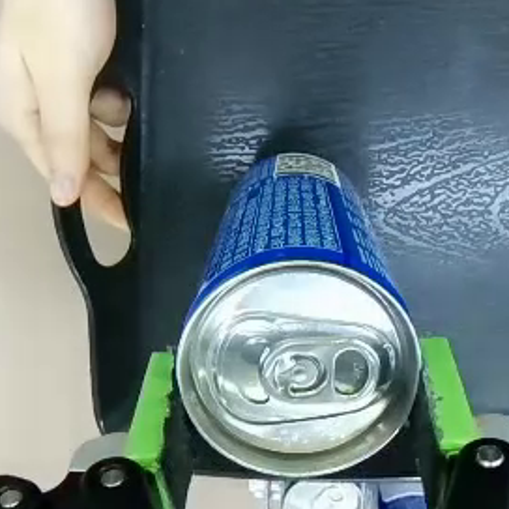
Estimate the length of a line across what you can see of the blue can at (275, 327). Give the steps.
Real span ≈ 4.9 cm
Edge pixels: (176, 373), (387, 276)
Span in the image = √((387 − 176)² + (373 − 276)²) = 232 px
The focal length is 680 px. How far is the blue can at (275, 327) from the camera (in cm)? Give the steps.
Depth = focal length × real span ÷ span in the image = 680 × 4.9 ÷ 232 = 14.4 cm
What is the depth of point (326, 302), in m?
0.136
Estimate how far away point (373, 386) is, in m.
0.136
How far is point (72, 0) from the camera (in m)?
0.249
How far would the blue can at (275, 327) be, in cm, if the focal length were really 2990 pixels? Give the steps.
Depth = focal length × real span ÷ span in the image = 2990 × 4.9 ÷ 232 = 63.2 cm
